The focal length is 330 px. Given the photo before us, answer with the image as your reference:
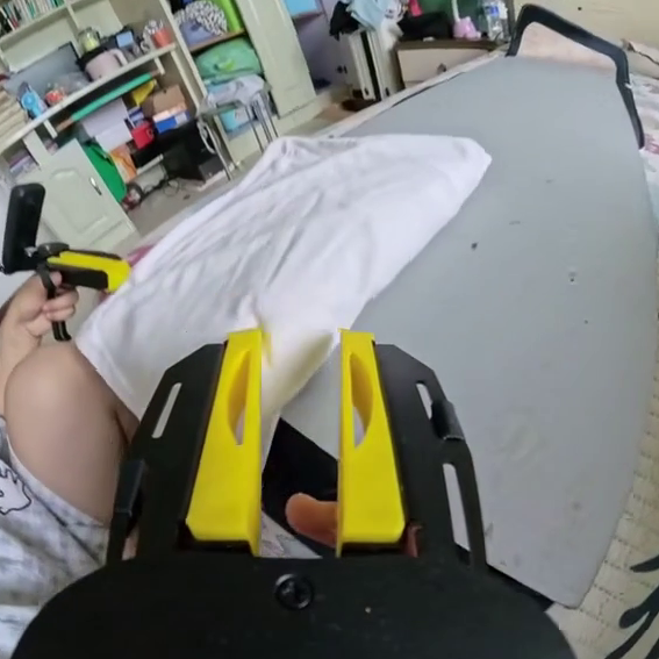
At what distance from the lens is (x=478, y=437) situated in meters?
0.159

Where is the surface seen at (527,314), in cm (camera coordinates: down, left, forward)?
(-1.0, -12.9, 19.4)

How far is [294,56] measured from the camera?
195.5 centimetres

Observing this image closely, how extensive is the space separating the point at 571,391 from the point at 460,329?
0.251 ft

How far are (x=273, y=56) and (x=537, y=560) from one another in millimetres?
2715

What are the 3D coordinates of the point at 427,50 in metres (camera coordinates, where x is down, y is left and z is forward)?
(-1.537, -0.586, 1.404)

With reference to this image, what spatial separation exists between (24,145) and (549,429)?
233.0 centimetres

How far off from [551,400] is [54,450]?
464 mm

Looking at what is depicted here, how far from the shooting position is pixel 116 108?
1.559 metres

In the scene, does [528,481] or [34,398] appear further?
[34,398]

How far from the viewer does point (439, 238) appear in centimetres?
25.4

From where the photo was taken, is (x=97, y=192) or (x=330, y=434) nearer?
(x=330, y=434)

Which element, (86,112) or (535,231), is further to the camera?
(86,112)

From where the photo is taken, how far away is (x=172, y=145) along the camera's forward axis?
1849mm

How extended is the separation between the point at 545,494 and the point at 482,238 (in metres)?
0.187

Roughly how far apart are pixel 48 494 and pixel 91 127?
2224 millimetres

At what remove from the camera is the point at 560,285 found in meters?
0.202

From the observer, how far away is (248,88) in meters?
1.154

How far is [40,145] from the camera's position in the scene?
1177 millimetres

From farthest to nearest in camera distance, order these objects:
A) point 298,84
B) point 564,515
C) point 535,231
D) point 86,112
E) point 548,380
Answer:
point 298,84 > point 86,112 > point 535,231 > point 548,380 > point 564,515

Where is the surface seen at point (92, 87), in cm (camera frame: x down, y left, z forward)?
(-139.8, 130.1, 124.0)

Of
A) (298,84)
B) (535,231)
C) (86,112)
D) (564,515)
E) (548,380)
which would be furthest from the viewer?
(298,84)

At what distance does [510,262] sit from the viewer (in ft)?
0.729
